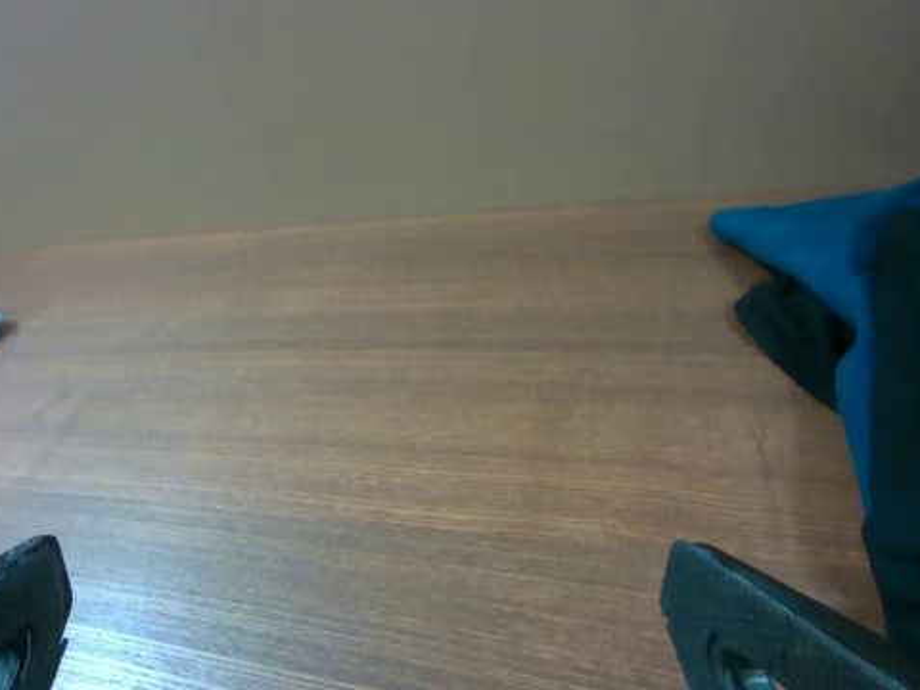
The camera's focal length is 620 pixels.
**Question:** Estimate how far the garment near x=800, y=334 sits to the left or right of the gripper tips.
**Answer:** About 243 millimeters right.

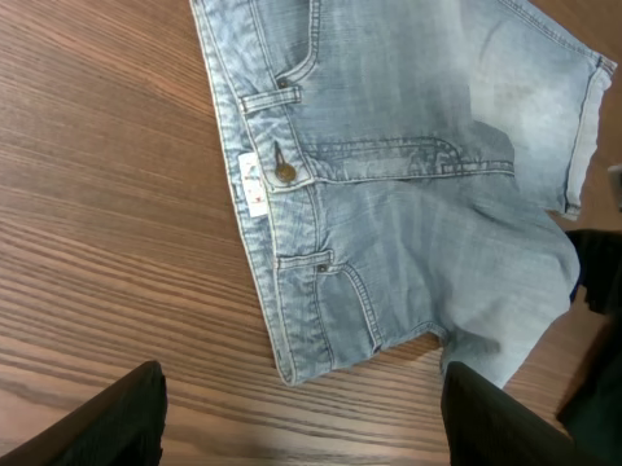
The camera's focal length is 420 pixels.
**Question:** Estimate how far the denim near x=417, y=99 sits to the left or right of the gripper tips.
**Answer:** About 97 millimeters right.

